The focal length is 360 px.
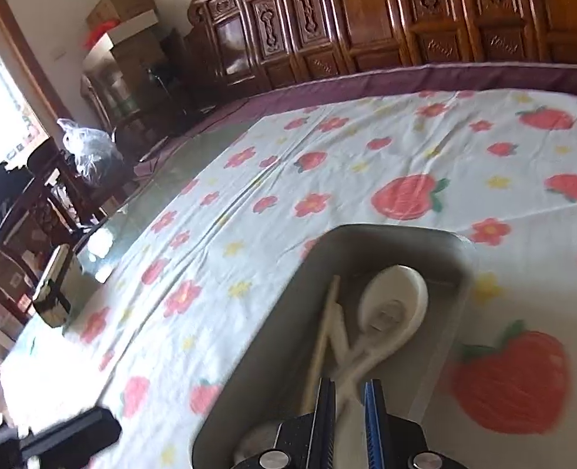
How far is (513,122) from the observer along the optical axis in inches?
15.64

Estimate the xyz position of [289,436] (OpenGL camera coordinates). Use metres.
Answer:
(-0.001, -0.052, -0.083)

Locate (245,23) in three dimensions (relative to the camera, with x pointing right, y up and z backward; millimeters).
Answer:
(-236, 985, -1476)

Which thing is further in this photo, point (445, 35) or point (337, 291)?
point (445, 35)

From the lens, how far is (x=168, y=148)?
1473 mm

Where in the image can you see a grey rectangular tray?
(446, 329)

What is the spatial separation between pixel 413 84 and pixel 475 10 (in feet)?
1.221

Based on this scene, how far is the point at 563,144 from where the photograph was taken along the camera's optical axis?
32.6 cm

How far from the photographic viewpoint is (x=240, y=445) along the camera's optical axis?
213 millimetres

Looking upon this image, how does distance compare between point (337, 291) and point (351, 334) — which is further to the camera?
point (337, 291)

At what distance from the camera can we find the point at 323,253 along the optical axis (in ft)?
0.911

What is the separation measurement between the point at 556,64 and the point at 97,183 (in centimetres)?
195.0

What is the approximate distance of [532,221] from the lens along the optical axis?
0.867 feet

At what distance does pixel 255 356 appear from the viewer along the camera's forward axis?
0.751 feet

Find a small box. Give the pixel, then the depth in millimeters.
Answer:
(55,288), 538 millimeters

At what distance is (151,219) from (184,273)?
10.38 inches

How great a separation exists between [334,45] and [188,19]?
92.1 cm

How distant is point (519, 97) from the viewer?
0.446 m

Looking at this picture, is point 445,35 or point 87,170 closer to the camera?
point 445,35
